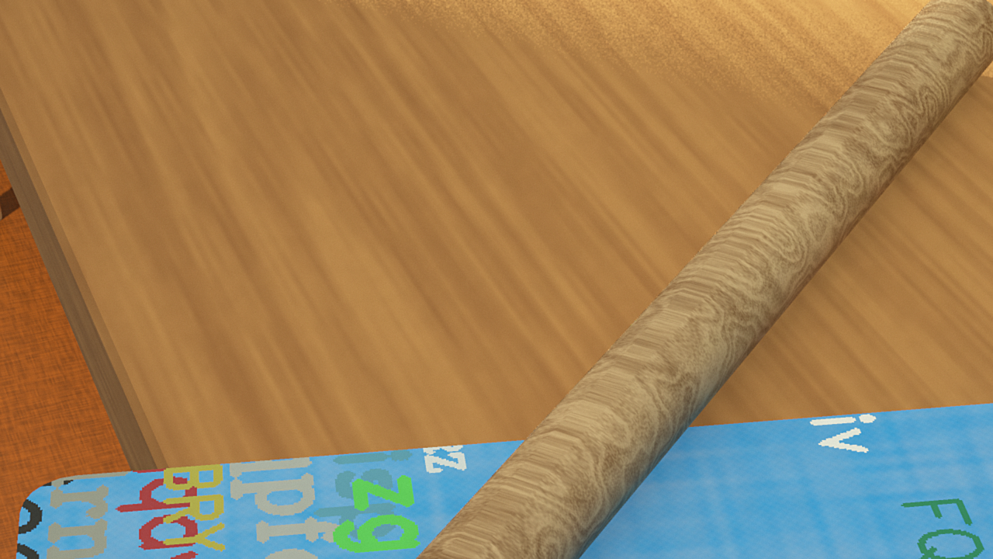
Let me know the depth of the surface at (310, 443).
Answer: I'd estimate 53 centimeters.
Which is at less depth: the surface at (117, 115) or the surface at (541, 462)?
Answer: That would be the surface at (541, 462).
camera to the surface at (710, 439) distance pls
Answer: I'd estimate 53 centimeters.
